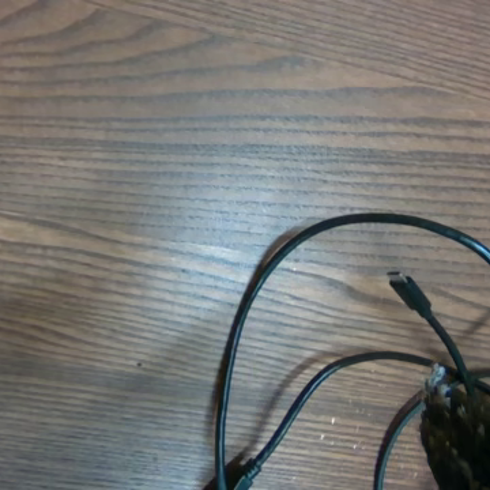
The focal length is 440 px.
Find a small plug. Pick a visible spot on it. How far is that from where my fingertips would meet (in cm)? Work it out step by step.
Where the fingertips would meet: pixel (209, 402), depth ≈ 9.5 cm
Small plug: pixel (410, 293), depth ≈ 25.8 cm
Forward = object depth − fingertip depth = 25.8 − 9.5 = 16.3 cm
Right of the fingertips ≈ 11.6 cm
Down from the fingertips ≈ -0.6 cm
Straight-line distance = √(forward² + right² + down²) = √(16.3² + 11.6² + (-0.6)²) = 20.0 cm
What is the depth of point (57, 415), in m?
0.226
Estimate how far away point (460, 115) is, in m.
0.273
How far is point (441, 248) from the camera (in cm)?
26.5
